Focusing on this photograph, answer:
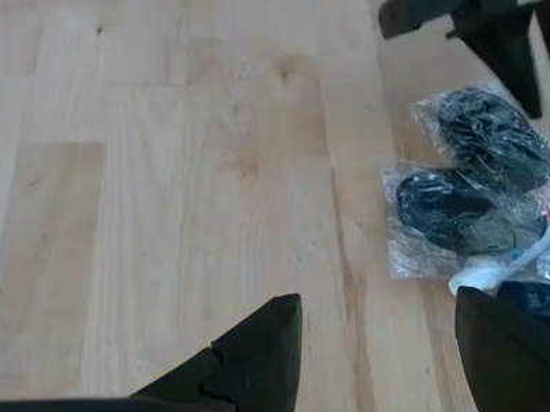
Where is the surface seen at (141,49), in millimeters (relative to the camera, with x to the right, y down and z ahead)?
(-91, -108, 333)

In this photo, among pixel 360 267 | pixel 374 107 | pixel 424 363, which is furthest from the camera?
pixel 374 107

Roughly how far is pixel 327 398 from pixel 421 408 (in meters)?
0.053

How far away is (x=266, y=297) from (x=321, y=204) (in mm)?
69

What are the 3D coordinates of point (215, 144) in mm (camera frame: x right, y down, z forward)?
(-37, -40, 302)

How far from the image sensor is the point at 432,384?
24.2 cm

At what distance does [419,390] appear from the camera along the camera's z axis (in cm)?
24.0

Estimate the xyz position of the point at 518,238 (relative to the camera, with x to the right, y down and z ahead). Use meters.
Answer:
(0.144, 0.019, 0.253)

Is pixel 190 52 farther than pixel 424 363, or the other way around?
pixel 190 52

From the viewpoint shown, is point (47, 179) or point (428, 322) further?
point (47, 179)

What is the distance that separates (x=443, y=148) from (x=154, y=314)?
0.712ft

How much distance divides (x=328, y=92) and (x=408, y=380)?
0.201 m

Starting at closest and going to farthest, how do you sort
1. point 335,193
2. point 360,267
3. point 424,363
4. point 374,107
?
point 424,363
point 360,267
point 335,193
point 374,107

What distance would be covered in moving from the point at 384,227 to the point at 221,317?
0.373ft

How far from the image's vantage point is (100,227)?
0.273 meters

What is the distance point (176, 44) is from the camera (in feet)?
1.106

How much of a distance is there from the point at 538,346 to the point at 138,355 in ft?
0.704

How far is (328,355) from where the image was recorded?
0.247 metres

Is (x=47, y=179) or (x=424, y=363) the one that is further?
(x=47, y=179)

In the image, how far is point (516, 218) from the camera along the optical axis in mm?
263

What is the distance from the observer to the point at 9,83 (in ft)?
1.023

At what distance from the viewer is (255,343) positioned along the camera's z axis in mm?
76

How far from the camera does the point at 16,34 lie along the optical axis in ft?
1.083
